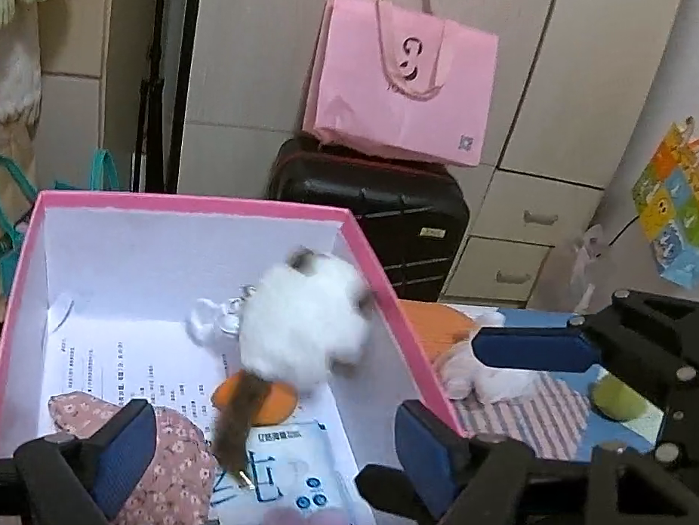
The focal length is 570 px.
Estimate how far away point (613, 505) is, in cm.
6.7
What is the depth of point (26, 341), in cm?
28.5
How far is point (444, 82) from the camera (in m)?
0.915
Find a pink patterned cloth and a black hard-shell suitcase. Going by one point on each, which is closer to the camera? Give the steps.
Pink patterned cloth: pixel (173, 492), depth ≈ 26.0 cm
Black hard-shell suitcase: pixel (412, 213), depth ≈ 94.9 cm
Comparison: 26.0 < 94.9
Closer: pink patterned cloth
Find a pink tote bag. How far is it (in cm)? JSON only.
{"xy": [399, 83], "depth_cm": 91.2}
